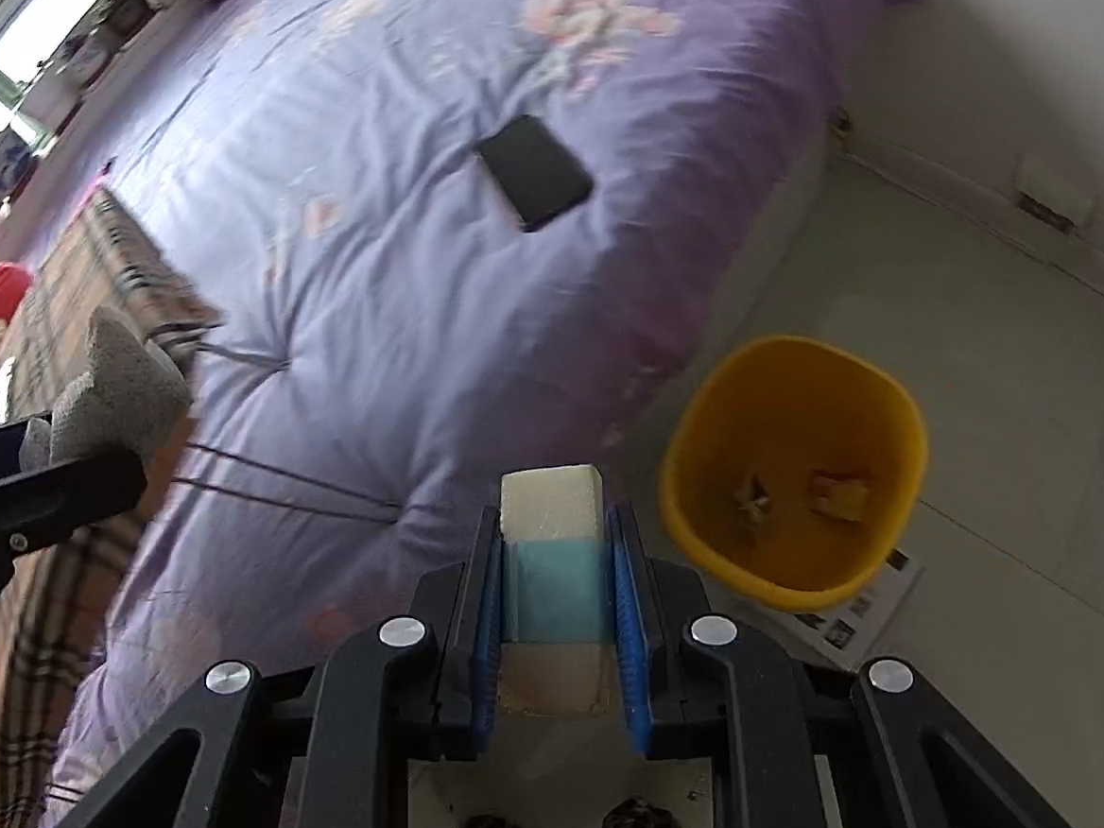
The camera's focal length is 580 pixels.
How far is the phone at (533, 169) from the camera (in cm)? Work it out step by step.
Physical span: about 7.4 cm
Edge pixels: (500, 189), (567, 149)
Apparent span = sqrt((567 - 500)^2 + (189 - 149)^2) = 78 px
Depth = focal length * physical span / apparent span = 580 * 7.4 / 78 = 55.0 cm
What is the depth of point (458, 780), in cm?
72.3
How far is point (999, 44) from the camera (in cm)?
54.6
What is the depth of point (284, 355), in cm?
58.6
